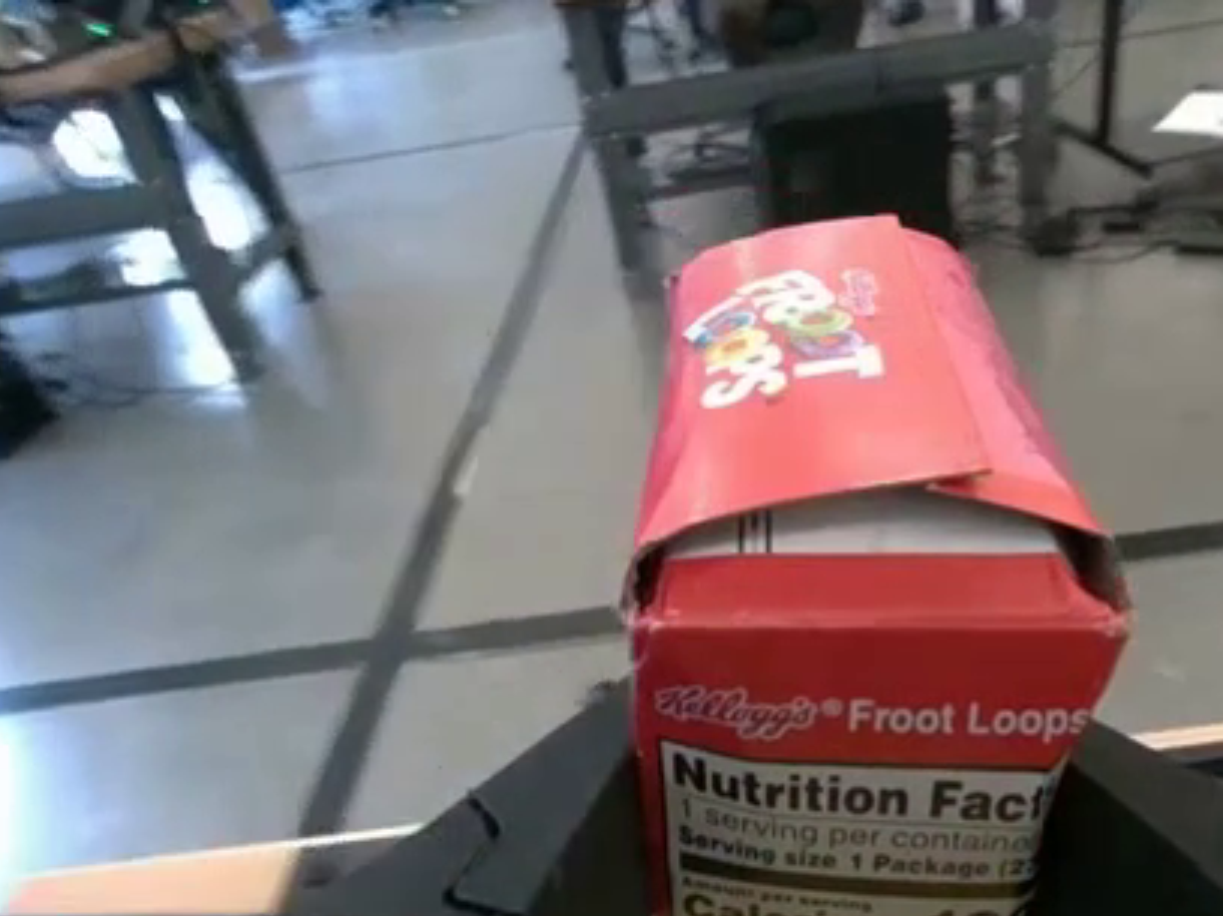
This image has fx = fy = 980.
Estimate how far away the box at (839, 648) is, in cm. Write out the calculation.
True size ≈ 3.6 cm
Edges: (632, 648), (1119, 648)
Apparent size = 1119 − 632 = 487 px
Depth = focal length × true size ÷ apparent size = 980 × 3.6 ÷ 487 = 7.2 cm
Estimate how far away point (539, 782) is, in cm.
7.9
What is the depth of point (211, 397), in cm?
266.5
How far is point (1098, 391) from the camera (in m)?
2.049
